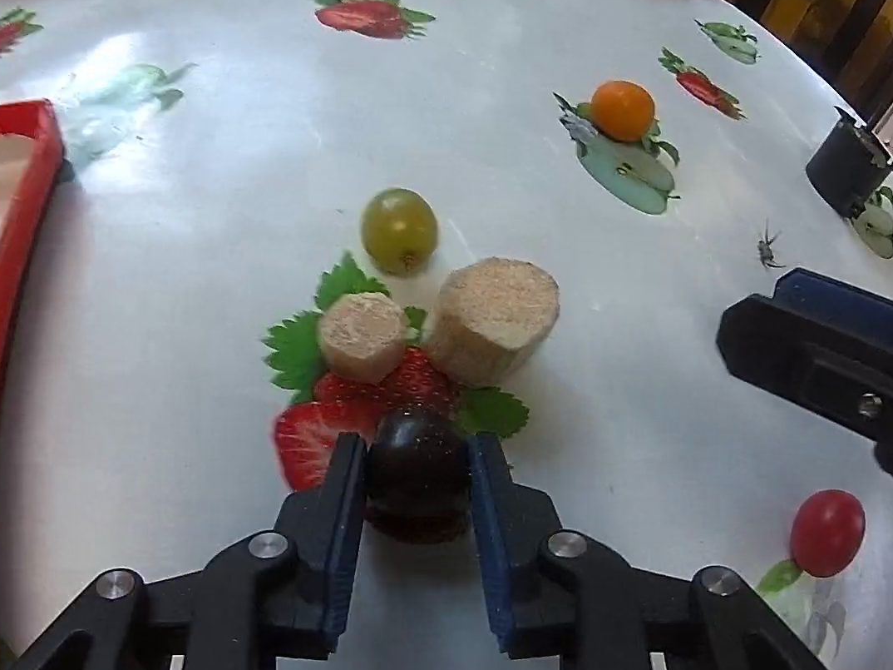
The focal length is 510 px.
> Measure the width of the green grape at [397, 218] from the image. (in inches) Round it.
Somewhere near 1 inch.
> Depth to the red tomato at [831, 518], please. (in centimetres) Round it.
Maybe 13 centimetres.
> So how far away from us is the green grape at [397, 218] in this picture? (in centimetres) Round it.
About 16 centimetres.
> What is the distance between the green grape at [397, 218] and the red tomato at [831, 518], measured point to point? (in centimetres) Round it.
19 centimetres or so.
